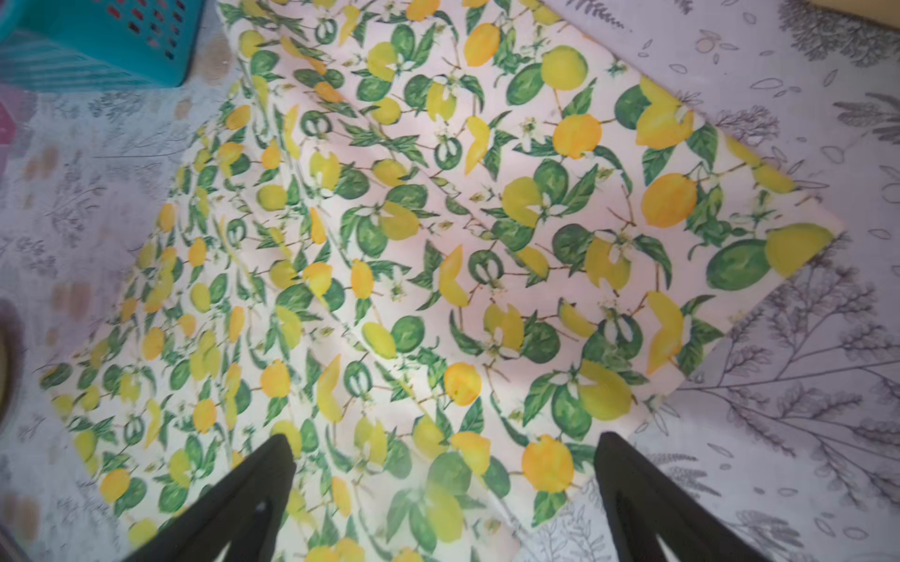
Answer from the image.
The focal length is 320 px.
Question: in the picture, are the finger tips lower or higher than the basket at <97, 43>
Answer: In the picture, the finger tips appear lower than the basket at <97, 43>.

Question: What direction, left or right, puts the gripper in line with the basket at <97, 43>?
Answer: Left, that's it.

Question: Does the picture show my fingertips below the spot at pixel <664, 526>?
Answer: No.

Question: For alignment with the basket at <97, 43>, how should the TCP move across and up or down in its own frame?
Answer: It's 24.9 cm left and 12.4 cm up in the gripper's frame.

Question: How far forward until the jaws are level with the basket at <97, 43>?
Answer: Something like 21.7 cm.

